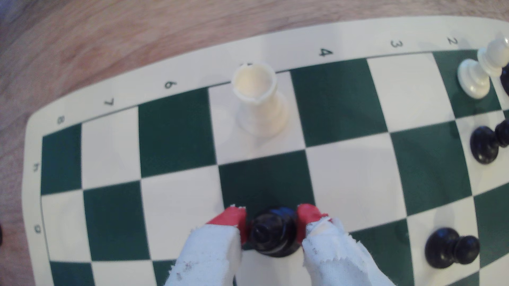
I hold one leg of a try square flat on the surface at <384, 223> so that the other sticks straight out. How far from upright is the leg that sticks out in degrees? 0
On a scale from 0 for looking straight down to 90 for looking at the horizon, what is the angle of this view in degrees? 17
